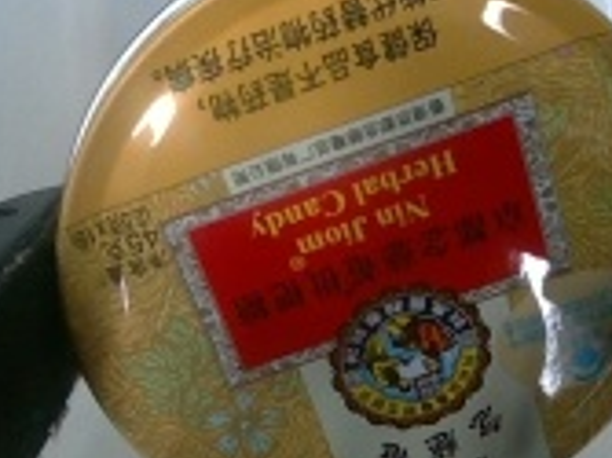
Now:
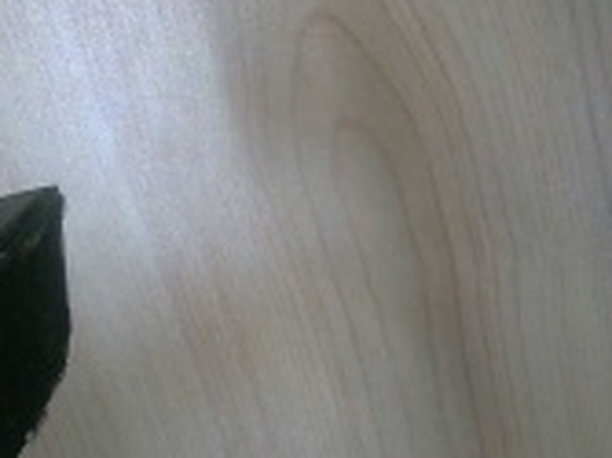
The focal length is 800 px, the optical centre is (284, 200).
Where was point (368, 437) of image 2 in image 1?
out of view
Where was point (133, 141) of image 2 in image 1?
out of view
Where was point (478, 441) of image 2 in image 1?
out of view
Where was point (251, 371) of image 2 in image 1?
out of view
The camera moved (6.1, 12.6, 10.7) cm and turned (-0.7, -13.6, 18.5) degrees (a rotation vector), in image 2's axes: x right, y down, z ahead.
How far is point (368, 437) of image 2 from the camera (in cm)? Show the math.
In image 1: out of view, so can't triangulate
Depth ~ 17.7 cm
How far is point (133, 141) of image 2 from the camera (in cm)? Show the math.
In image 1: out of view, so can't triangulate
Depth ~ 16.3 cm
